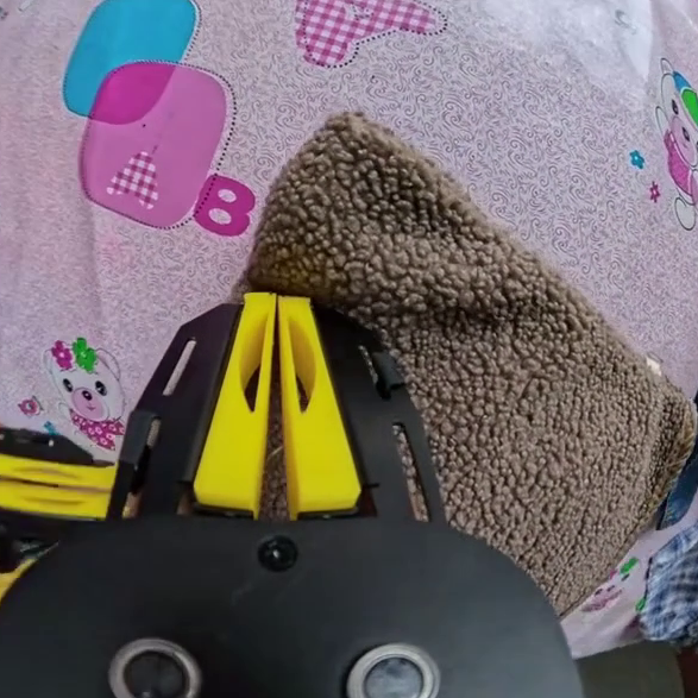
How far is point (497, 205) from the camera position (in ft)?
0.67

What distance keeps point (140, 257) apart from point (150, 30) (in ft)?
0.66

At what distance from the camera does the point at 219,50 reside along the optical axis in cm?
16.9

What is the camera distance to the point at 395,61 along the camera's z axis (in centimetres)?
17.3

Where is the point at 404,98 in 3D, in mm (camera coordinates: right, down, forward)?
(46, -161, 182)

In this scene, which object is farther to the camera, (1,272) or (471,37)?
(1,272)

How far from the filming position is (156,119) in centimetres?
18.6

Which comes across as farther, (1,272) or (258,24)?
(1,272)

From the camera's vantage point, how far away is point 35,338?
0.25 metres

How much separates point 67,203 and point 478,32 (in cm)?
37.2

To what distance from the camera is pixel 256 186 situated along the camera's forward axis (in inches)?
8.06

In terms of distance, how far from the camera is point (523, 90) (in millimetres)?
177

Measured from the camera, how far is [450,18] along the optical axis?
0.16 metres

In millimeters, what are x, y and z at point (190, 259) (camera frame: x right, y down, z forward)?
(-117, -65, 224)

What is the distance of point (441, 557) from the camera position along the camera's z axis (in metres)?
0.05

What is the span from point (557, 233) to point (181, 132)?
28.4 cm

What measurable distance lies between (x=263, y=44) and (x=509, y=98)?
0.590 ft

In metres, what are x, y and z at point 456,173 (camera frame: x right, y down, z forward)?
(0.075, -0.110, 0.198)

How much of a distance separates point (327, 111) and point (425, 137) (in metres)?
0.07

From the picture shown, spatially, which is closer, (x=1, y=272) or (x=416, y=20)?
(x=416, y=20)

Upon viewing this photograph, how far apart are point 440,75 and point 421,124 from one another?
0.04 meters
